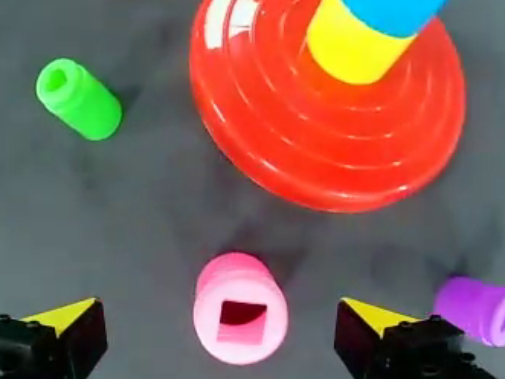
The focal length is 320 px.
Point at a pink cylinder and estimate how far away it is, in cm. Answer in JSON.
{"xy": [241, 307], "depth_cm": 10.8}
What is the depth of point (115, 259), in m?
0.162
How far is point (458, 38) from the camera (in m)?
0.177
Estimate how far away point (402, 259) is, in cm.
16.1
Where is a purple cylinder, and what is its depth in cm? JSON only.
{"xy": [485, 312], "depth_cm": 12.1}
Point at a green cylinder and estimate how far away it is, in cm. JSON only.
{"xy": [72, 93], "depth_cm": 12.1}
